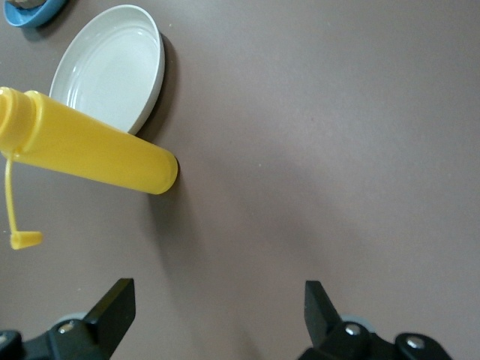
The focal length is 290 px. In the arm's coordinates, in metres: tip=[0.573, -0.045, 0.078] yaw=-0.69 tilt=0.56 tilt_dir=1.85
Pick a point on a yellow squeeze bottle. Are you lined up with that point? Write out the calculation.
Yellow squeeze bottle: pixel (46, 134)
Where the gripper would land: (273, 271)
Error right in the image ~ -0.096 m
Error up in the image ~ 0.091 m
Image right, in the arm's axes = (cos(yaw), sin(yaw)) = (cos(-0.69), sin(-0.69)) = (0.771, -0.637)
Image up, in the arm's axes = (-sin(yaw), cos(yaw)) = (0.637, 0.771)
Move = error right * image right + error up * image up = -0.096 * (0.771, -0.637) + 0.091 * (0.637, 0.771) = (-0.016, 0.131) m
Target = tip + move = (0.573, -0.045) + (-0.016, 0.131) = (0.557, 0.086) m
Length of the move = sqrt((-0.016)**2 + 0.131**2) = 0.132 m
Lined up (within 0.02 m)? 0.132 >= 0.02, so no
